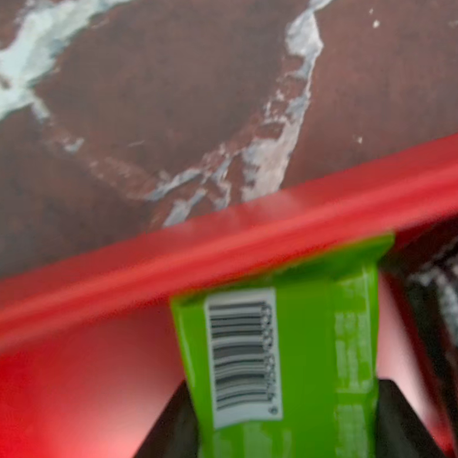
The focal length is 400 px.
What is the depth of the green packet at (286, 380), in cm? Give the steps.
Actual size ≈ 3.9 cm
Edge pixels: (187, 380), (376, 380)
Size in pixels = 376 - 187 = 189 px
Depth = focal length × actual size / size in pixels = 400 × 3.9 / 189 = 8.3 cm
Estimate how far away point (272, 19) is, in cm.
10.6
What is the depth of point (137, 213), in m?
0.108
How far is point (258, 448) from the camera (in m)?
0.080
